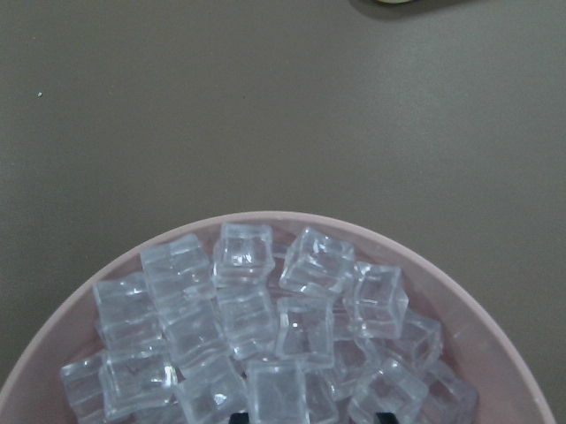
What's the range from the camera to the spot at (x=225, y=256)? Estimated at 17 centimeters.
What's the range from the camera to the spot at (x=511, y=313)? Estimated at 24 centimeters.
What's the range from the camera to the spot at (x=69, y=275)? Estimated at 27 centimeters.
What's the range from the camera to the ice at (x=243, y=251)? Estimated at 17 centimeters.
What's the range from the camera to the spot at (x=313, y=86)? Estimated at 30 centimeters.
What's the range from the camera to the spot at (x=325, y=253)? Estimated at 17 centimeters.
